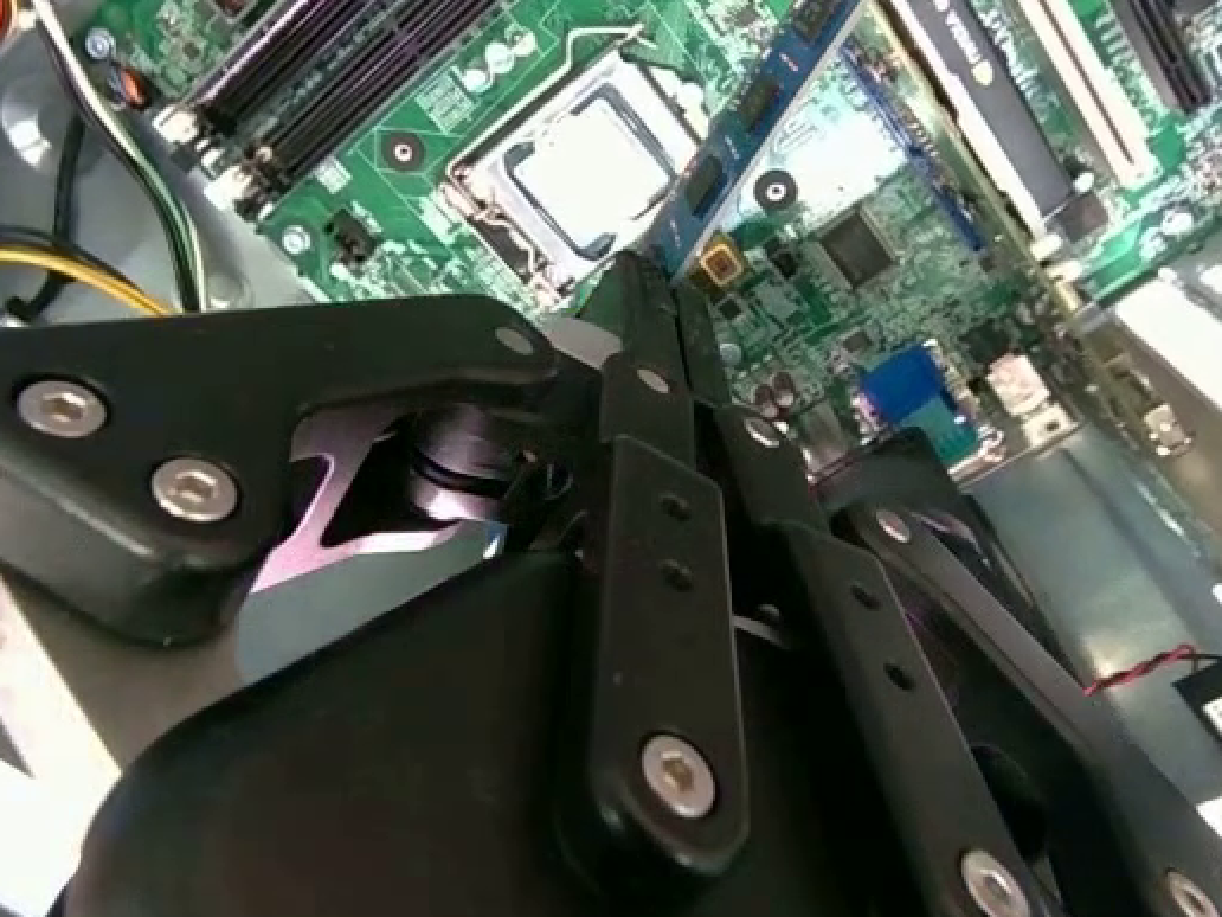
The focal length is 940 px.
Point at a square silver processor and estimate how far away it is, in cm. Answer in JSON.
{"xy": [583, 176], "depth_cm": 26.0}
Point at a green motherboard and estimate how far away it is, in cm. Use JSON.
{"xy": [872, 242], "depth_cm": 27.2}
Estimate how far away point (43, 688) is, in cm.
6.9
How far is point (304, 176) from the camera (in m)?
0.269
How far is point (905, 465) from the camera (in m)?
0.235
